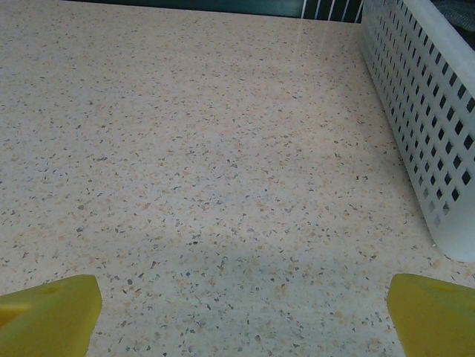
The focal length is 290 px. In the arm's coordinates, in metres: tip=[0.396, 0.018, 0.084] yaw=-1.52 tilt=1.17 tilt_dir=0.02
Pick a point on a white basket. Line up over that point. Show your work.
White basket: pixel (421, 65)
Spot straight below the gripper: (234, 340)
Offset right in the image ≈ 0.116 m
Offset up in the image ≈ 0.141 m
Image right, in the arm's axes = (cos(yaw), sin(yaw)) = (cos(-1.52), sin(-1.52)) = (0.051, -0.999)
Image up, in the arm's axes = (-sin(yaw), cos(yaw)) = (0.999, 0.051)
Move = offset right * image right + offset up * image up = 0.116 * (0.051, -0.999) + 0.141 * (0.999, 0.051) = (0.147, -0.109) m
Goal = tip + move = (0.396, 0.018) + (0.147, -0.109) = (0.543, -0.091) m
Length of the move = sqrt(0.147^2 + (-0.109)^2) = 0.183 m
Lined up before moving (within 0.02 m)? 0.183 >= 0.02, so no
